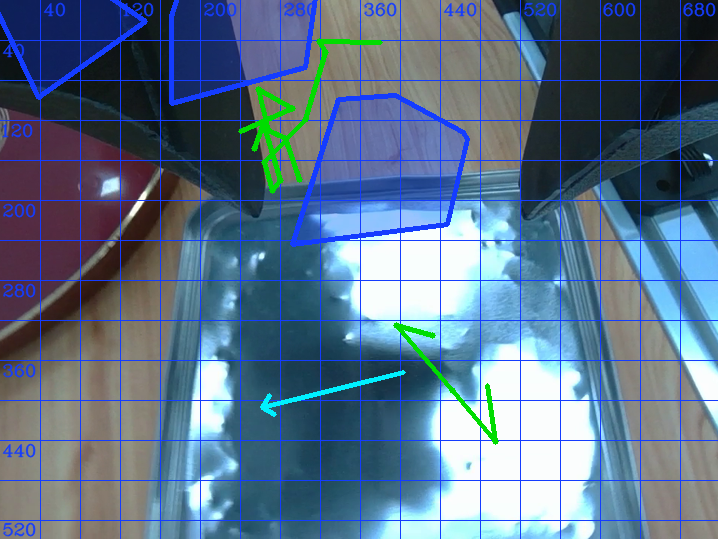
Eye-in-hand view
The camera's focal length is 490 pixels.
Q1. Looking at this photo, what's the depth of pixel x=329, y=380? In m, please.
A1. 0.214

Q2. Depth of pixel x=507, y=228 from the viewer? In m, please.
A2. 0.230

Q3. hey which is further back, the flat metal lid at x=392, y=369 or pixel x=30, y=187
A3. pixel x=30, y=187

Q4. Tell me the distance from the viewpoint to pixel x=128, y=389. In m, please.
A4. 0.226

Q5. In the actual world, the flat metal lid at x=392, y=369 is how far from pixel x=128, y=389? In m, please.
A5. 0.120

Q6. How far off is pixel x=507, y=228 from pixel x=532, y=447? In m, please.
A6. 0.099

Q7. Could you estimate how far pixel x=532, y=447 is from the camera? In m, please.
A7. 0.194

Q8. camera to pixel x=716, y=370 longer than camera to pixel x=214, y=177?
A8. yes

